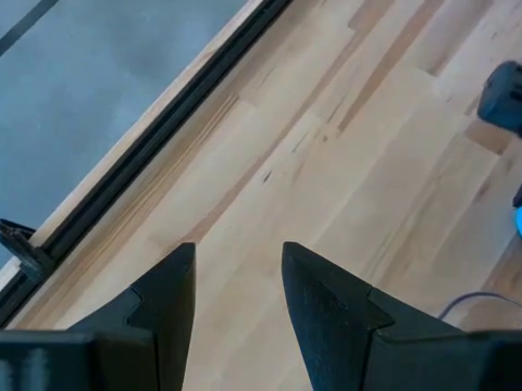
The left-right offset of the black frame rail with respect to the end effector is 17.0 centimeters left.
